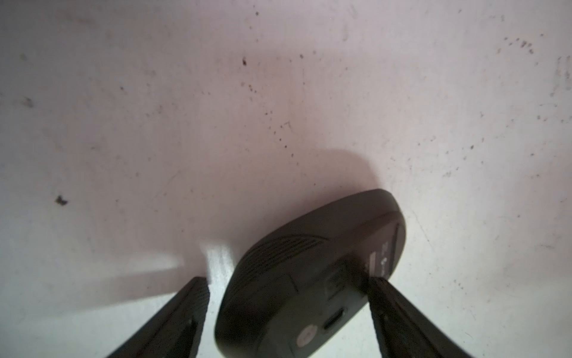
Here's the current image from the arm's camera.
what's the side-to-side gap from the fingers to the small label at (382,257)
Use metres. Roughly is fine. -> 0.04 m to the right
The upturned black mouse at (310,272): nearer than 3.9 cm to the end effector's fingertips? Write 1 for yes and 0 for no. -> 1
